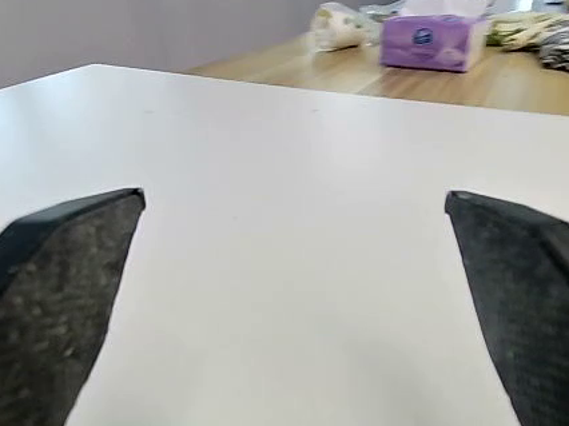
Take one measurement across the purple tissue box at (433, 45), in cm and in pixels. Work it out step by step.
True size ≈ 6.8 cm
Endpoints: (432, 68), (436, 15)
Size in the image = √((436 − 432)² + (68 − 15)²) = 53 px
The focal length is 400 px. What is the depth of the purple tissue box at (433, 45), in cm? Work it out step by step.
Distance from the camera = focal length × true size ÷ size in the image = 400 × 6.8 ÷ 53 = 51.3 cm
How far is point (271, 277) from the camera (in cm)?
18.9
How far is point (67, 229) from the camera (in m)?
0.068
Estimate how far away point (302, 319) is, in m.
0.165
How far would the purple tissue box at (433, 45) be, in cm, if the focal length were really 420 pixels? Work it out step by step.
Distance from the camera = focal length × true size ÷ size in the image = 420 × 6.8 ÷ 53 = 53.9 cm
